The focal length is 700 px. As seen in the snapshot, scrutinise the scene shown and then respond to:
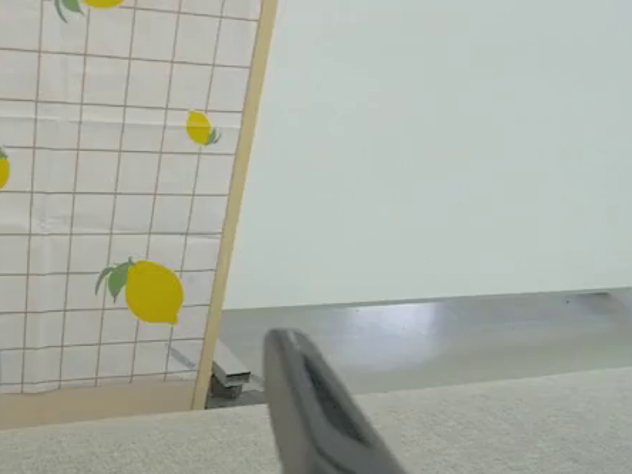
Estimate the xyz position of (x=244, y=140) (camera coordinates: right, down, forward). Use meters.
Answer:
(-0.087, -0.118, 0.860)

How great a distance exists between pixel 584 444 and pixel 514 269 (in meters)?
1.08

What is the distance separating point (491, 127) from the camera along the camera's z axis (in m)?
1.31

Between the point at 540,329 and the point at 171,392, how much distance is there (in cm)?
91.5

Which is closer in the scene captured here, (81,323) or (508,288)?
(81,323)

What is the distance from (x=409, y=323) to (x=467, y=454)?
3.624 ft

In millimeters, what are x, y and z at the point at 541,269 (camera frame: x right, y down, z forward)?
(417, 68, 1517)

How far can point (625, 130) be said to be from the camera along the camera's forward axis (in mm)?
1478

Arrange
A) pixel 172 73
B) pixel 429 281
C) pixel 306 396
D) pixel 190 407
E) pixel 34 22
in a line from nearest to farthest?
pixel 306 396, pixel 34 22, pixel 172 73, pixel 190 407, pixel 429 281

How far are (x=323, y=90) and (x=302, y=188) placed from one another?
15.0 centimetres

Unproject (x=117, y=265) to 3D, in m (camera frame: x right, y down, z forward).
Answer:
(-0.237, 0.031, 0.825)

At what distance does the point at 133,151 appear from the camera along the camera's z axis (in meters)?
0.79

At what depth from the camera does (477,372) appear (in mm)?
1363

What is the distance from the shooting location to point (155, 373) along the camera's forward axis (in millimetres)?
914

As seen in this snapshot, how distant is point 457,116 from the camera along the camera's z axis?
1256 mm

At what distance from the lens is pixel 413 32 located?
3.770 feet

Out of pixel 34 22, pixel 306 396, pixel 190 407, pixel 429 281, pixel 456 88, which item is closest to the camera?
pixel 306 396

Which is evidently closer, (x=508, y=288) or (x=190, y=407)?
(x=190, y=407)

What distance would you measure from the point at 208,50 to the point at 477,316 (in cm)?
97.2

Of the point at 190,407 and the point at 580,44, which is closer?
the point at 190,407

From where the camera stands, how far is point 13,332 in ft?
2.55

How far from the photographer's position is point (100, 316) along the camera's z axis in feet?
2.74

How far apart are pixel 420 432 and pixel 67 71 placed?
53.0 cm
